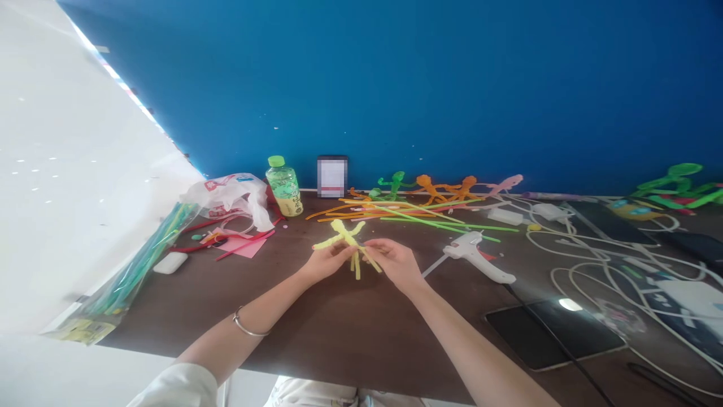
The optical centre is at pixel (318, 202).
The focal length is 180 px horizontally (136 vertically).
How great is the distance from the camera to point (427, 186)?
1.555ft

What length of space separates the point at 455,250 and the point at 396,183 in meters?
0.238

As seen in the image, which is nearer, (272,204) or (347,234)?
(347,234)

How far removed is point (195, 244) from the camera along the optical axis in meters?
0.431

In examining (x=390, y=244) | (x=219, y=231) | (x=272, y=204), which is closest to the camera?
(x=390, y=244)

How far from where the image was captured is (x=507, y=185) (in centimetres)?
43.9

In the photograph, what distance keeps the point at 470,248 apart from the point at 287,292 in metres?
0.363

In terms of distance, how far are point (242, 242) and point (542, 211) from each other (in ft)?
2.413

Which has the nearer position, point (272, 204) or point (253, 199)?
point (253, 199)

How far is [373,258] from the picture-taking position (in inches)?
12.07

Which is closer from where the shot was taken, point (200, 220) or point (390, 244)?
point (390, 244)

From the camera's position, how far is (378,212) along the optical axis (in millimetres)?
469

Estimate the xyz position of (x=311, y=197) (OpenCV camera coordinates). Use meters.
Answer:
(-0.022, -0.022, 0.544)

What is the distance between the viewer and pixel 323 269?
0.298 meters

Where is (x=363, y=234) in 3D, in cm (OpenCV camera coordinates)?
(10.7, 9.8, 42.1)

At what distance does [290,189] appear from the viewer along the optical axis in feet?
1.296

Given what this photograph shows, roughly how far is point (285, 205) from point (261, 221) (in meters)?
0.083

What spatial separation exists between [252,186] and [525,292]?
551 millimetres

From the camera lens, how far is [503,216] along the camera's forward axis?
43.1 cm

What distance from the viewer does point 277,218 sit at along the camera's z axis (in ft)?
1.590

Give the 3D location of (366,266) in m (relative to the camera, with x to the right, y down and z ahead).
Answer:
(0.100, 0.174, 0.370)

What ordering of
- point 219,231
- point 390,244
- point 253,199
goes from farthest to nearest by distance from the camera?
point 219,231
point 253,199
point 390,244

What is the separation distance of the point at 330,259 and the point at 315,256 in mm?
29
